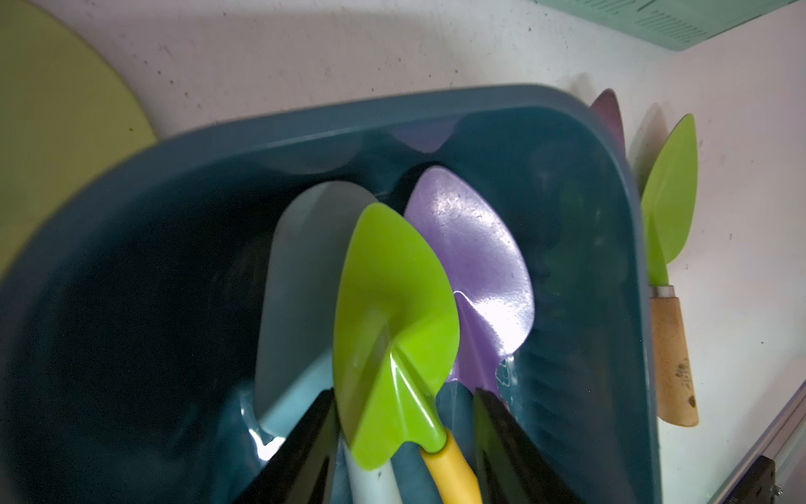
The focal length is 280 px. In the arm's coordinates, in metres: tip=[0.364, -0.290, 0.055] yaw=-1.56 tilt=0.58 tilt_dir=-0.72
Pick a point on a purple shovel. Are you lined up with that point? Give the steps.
Purple shovel: at (468, 237)
Going straight down, the gripper lands at: (404, 407)
Error right in the picture ≈ 0.046 m
Error up in the picture ≈ 0.054 m
Picture right, in the arm's axes = (cos(yaw), sin(yaw)) = (cos(-1.56), sin(-1.56)) = (0.011, -1.000)
Picture up, in the arm's axes = (-sin(yaw), cos(yaw)) = (1.000, 0.011)
Move = error right × picture right + error up × picture up = 0.046 × (0.011, -1.000) + 0.054 × (1.000, 0.011) = (0.055, -0.045) m
New position = tip + move = (0.364, -0.290) + (0.055, -0.045) = (0.419, -0.335) m
Length of the move = √(0.055² + (-0.045)²) = 0.071 m
Lined up (within 0.02 m)? 0.071 ≥ 0.02, so no
